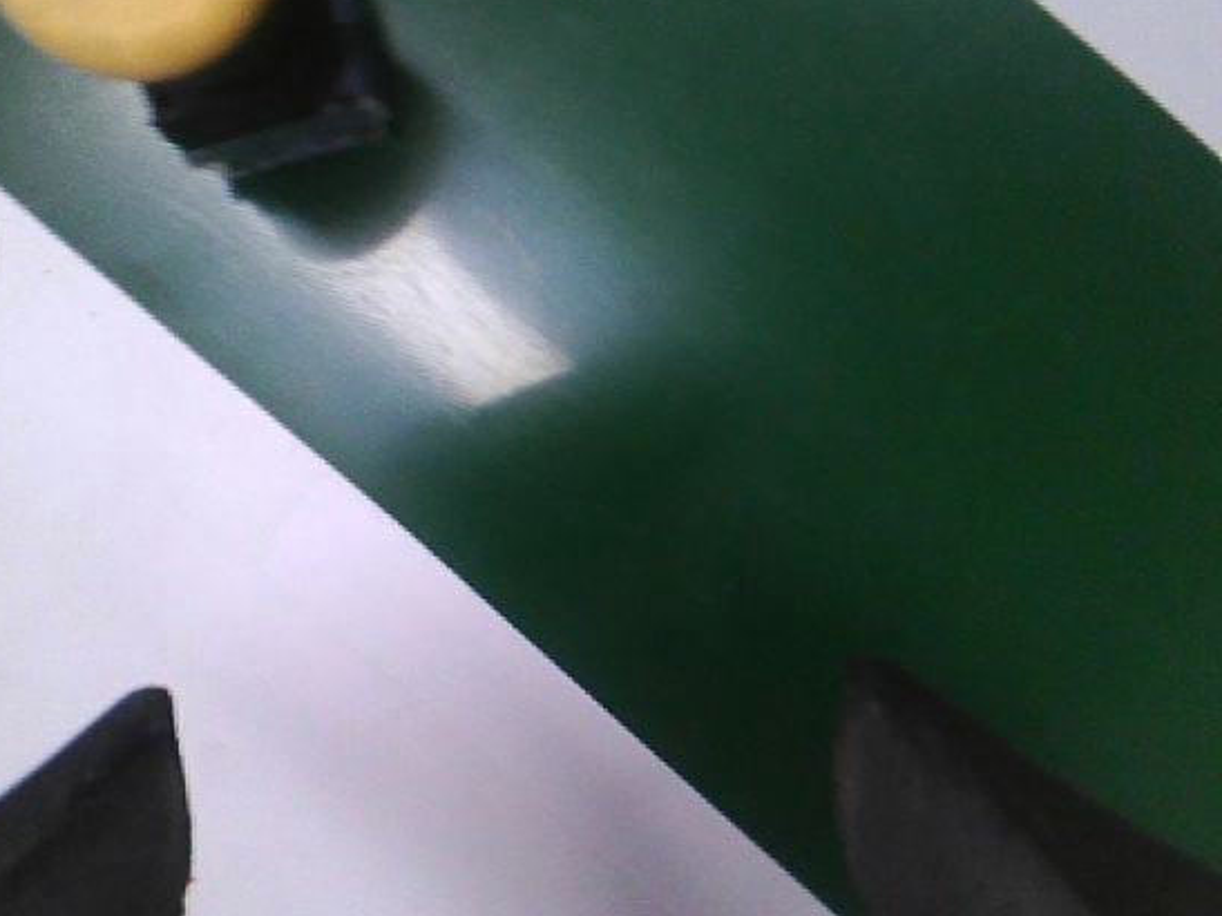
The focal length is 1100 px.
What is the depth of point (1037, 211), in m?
0.200
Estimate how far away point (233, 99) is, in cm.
16.4
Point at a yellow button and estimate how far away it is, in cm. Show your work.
Position in the image: (141, 16)
Opposite edges: (5, 15), (260, 15)
Span in the image = 260 - 5 = 255 px
True span ~ 2.9 cm
Depth = focal length * true span / span in the image = 1100 * 2.9 / 255 = 12.5 cm
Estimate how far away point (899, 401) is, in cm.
20.4
